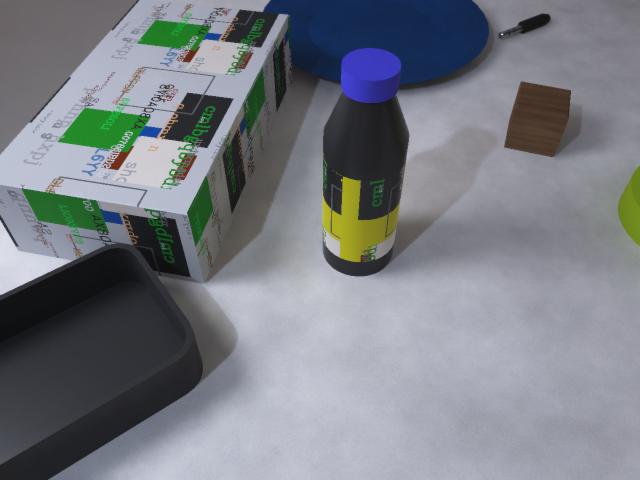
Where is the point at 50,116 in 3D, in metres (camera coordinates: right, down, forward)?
(-0.180, -0.083, 0.392)

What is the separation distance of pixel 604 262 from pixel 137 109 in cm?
33.1

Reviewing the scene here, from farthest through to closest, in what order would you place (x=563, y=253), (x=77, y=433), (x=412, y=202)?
(x=412, y=202), (x=563, y=253), (x=77, y=433)

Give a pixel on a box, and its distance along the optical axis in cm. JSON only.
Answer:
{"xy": [151, 138], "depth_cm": 37.6}

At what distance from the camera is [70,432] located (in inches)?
11.23

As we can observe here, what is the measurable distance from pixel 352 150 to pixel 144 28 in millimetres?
254

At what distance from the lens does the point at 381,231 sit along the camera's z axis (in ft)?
1.17

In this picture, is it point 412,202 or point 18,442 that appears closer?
point 18,442

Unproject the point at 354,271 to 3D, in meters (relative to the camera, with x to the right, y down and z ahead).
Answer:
(0.022, 0.021, 0.382)

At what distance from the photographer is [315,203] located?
43.1 cm

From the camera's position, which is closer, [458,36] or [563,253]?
[563,253]

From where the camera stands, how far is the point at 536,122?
0.45 m

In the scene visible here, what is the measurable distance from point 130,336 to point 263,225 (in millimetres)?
119

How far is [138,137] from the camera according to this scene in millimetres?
377

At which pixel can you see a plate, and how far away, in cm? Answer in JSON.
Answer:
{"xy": [388, 26], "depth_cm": 59.3}

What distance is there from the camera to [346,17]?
1.986 feet

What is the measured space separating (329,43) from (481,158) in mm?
204

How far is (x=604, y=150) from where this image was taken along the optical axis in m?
0.47

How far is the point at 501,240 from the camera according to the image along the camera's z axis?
407 mm
